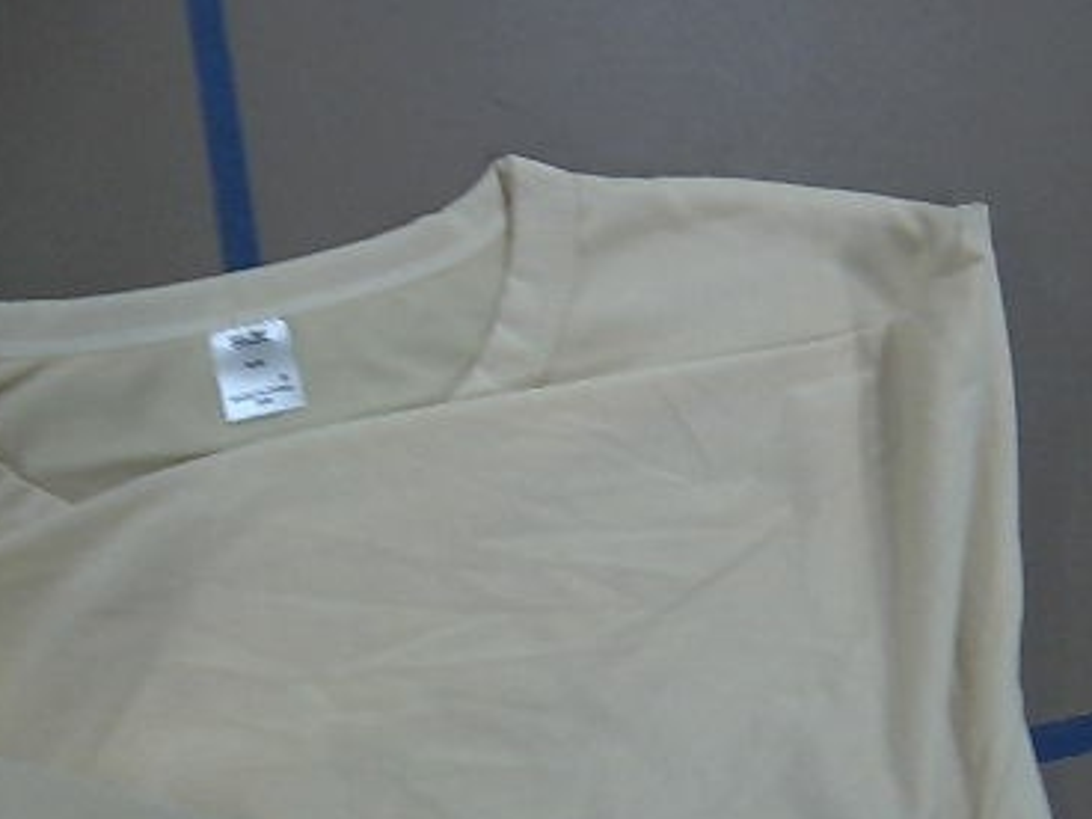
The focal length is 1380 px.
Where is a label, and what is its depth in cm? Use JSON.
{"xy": [256, 372], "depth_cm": 37.5}
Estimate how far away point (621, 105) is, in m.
0.402
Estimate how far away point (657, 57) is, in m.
0.406
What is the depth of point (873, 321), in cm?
39.5
